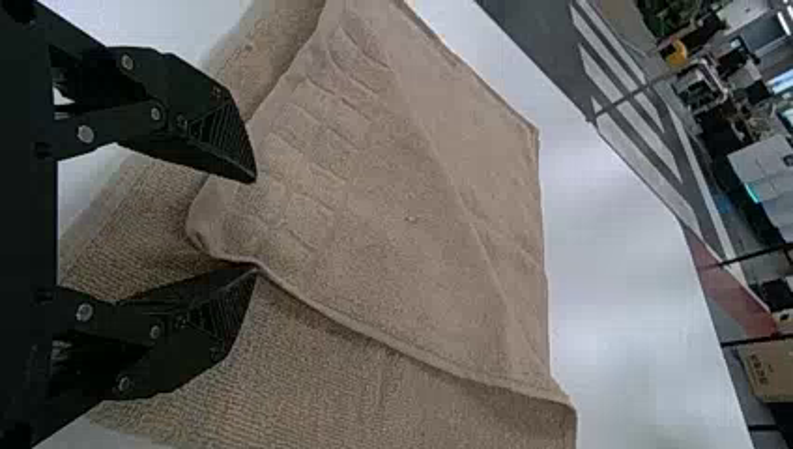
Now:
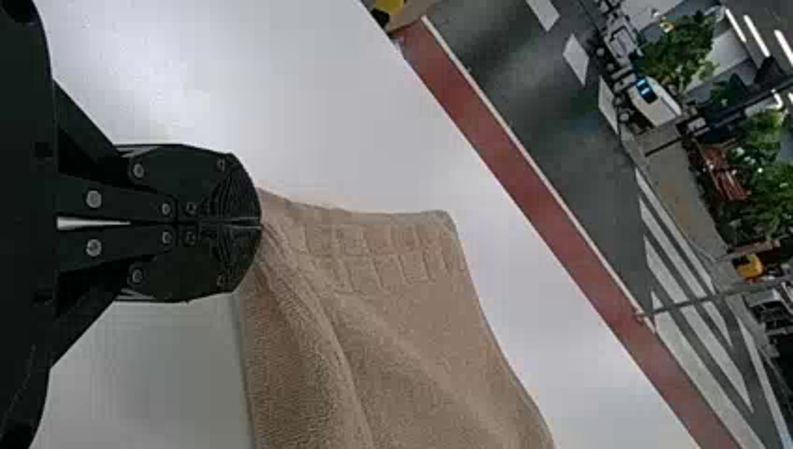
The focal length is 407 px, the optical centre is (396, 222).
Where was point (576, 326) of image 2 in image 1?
[533, 93]
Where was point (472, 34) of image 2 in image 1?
out of view
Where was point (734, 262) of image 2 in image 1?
[662, 53]
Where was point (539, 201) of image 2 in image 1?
hidden
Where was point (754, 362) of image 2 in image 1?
[683, 141]
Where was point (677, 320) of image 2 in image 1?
[616, 118]
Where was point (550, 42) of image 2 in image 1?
out of view
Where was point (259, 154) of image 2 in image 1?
out of view
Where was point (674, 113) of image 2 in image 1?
out of view
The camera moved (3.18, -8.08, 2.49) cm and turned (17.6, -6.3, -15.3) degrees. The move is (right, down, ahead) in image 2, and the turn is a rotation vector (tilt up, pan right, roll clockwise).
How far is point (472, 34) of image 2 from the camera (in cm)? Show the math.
Match in image 1: out of view, so can't triangulate
Estimated depth ≈ 340.4 cm
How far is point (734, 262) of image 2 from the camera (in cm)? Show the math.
Match in image 1: (662, 53)
Lens distortion: small
Without the rotation = (662, 53) rotated by (-17.6, 6.3, 15.3) degrees = (735, 260)
Parallax in y = 260 − 262 = -2 px, too small to triangulate
Estimated depth ≈ 733.0 cm
